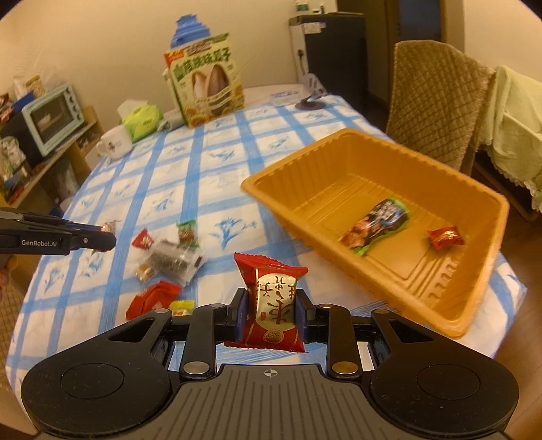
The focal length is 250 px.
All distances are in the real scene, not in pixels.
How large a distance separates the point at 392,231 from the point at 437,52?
2.508 ft

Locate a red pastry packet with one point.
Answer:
[273,305]

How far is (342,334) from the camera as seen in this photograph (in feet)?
0.241

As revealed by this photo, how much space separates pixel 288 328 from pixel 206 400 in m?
0.079

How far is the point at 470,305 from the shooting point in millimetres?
145

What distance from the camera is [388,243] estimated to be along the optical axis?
28.0cm

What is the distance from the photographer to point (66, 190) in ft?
3.442

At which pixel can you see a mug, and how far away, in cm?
(113, 146), 60.1 cm

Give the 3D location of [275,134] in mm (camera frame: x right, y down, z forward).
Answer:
(12, -217, 527)

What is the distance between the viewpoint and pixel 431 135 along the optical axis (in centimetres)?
71.9

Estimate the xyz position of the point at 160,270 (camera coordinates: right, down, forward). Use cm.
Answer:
(-14.0, 4.7, 30.3)

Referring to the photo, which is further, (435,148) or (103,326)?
(435,148)

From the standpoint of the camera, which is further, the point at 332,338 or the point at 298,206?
the point at 298,206

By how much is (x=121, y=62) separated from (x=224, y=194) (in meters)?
1.290

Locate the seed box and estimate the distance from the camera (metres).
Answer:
(207, 81), 0.593 metres

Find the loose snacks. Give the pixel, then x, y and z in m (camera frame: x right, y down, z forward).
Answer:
(169,264), at (-0.120, 0.036, 0.287)

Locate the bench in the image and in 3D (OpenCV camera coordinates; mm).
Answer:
[217, 176], at (-95, -103, 442)

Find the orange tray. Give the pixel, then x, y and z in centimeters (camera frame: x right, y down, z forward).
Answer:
[467, 318], at (14.8, 6.3, 13.9)

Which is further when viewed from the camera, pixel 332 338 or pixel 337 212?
pixel 337 212

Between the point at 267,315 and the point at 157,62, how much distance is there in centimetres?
146.1

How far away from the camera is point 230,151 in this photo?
0.504 metres

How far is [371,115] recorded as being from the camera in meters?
2.314

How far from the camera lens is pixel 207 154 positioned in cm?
51.3
